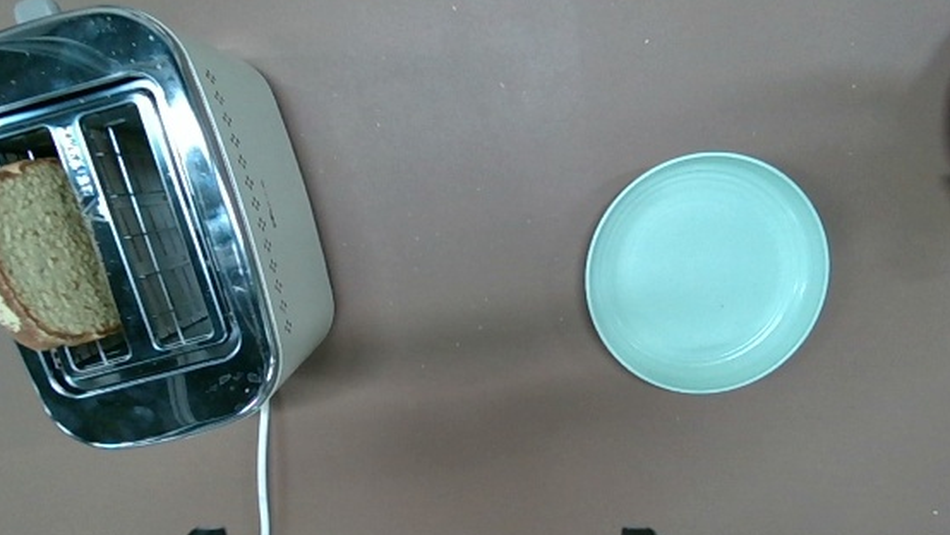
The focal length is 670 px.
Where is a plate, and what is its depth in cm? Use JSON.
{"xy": [709, 252], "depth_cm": 55.6}
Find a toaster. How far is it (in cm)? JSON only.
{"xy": [163, 129], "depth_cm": 36.7}
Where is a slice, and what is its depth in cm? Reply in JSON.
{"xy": [26, 247], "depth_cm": 35.5}
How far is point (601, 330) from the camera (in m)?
0.552
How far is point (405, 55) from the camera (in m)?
0.535
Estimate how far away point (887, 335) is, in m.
0.572
